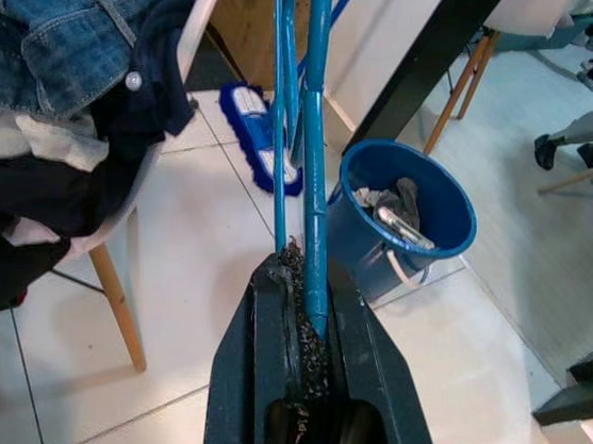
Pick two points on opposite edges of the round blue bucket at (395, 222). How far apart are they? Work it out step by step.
Actual size ≈ 26.5 cm
Edge pixels: (343, 160), (430, 263)
Size in the image = sqrt((430 - 343)^2 + (263 - 160)^2) = 135 px
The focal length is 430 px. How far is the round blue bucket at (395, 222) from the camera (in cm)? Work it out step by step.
Depth = focal length * actual size / size in the image = 430 * 26.5 / 135 = 84.4 cm
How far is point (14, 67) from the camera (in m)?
0.291
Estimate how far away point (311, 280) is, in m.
0.080
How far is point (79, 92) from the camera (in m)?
0.283
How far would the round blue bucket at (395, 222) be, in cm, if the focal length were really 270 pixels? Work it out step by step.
Depth = focal length * actual size / size in the image = 270 * 26.5 / 135 = 53.0 cm
